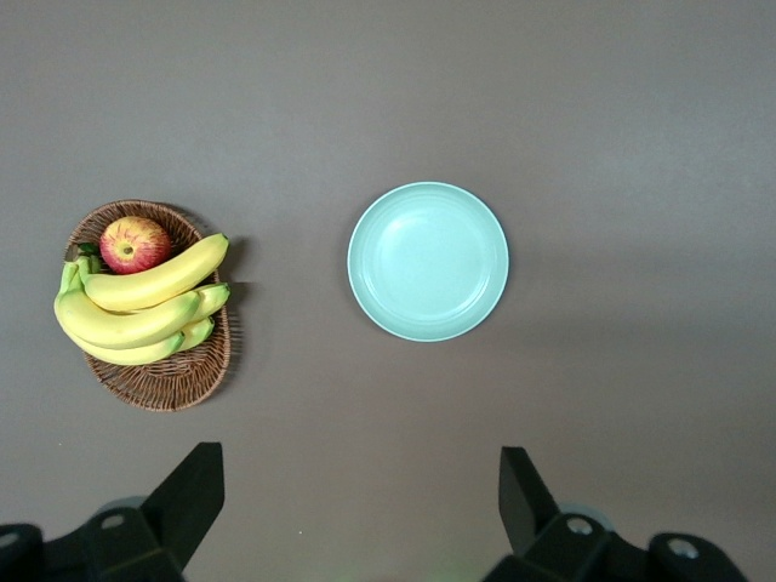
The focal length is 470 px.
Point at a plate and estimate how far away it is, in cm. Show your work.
Pixel: (427, 261)
Edges: (347, 262), (508, 262)
Span in pixels = 508 - 347 = 161 px
Actual span ~ 19.9 cm
Depth = focal length * actual span / span in pixels = 470 * 19.9 / 161 = 58.1 cm
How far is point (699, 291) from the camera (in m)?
0.596
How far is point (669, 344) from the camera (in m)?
0.611
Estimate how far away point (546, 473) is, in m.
0.652
